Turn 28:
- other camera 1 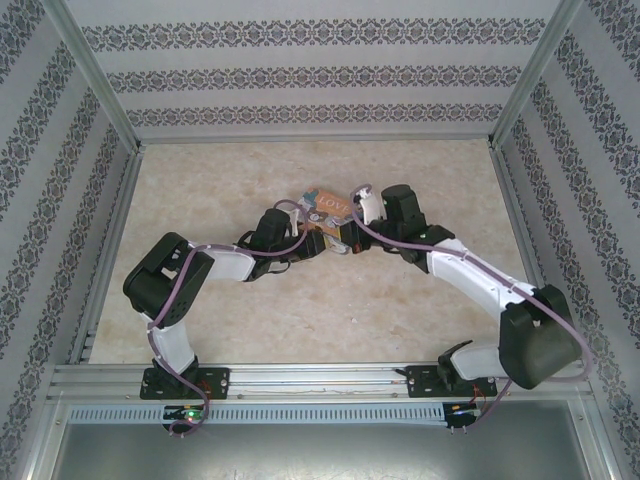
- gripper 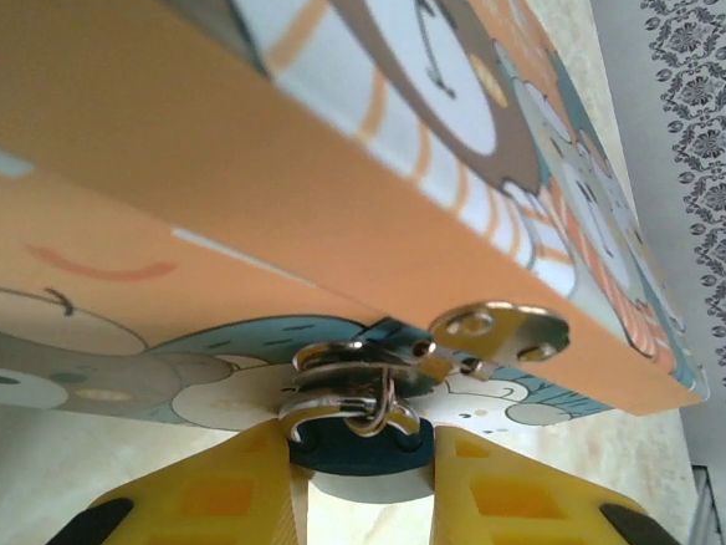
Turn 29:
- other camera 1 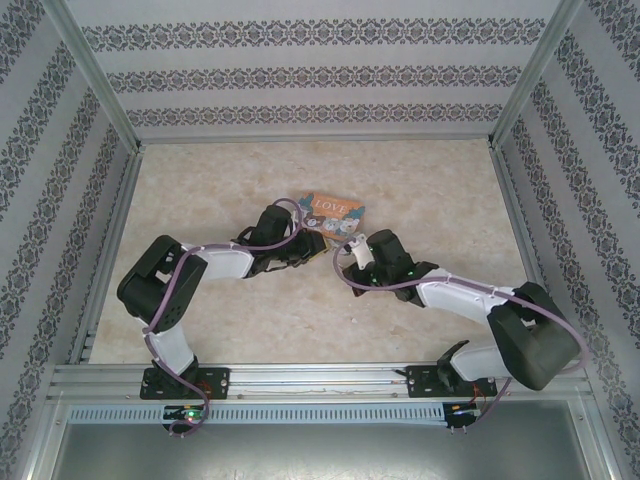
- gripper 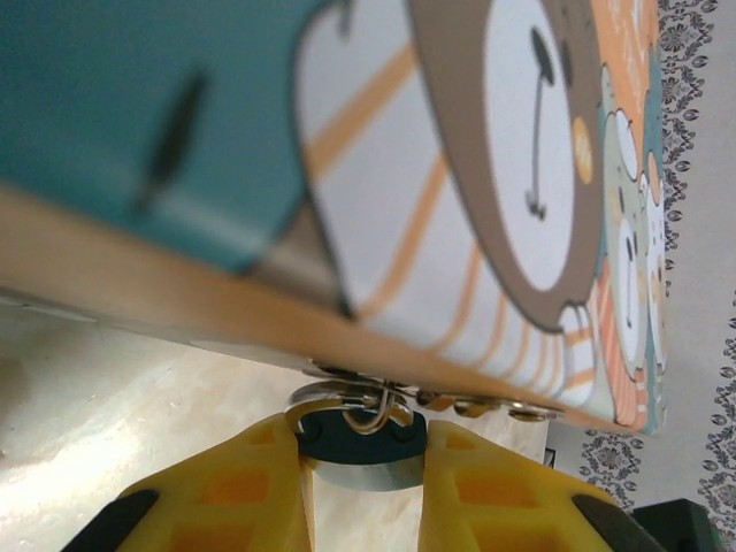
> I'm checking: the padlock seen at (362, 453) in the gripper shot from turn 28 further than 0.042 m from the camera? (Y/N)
Y
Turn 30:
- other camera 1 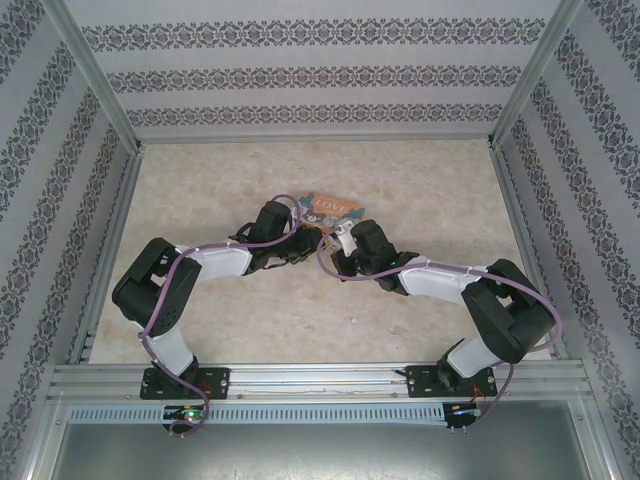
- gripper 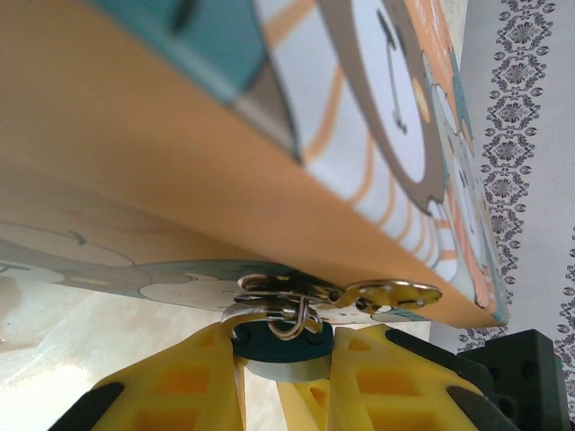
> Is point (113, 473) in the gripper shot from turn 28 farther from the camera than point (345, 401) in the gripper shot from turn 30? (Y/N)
Y
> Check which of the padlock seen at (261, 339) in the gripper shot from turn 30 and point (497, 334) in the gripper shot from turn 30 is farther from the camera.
Point (497, 334) in the gripper shot from turn 30
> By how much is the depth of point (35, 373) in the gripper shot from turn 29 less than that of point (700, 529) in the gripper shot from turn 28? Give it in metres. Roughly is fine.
0.42 m
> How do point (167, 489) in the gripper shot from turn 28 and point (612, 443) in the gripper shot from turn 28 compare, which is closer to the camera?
Point (167, 489) in the gripper shot from turn 28
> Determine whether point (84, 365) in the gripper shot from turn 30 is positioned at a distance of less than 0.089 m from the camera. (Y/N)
N
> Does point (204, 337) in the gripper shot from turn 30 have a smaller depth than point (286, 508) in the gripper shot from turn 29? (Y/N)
N
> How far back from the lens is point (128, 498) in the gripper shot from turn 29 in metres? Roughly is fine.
0.06 m
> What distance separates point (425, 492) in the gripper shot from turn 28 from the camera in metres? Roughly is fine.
0.09 m
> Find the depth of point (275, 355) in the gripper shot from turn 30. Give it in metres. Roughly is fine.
0.08 m
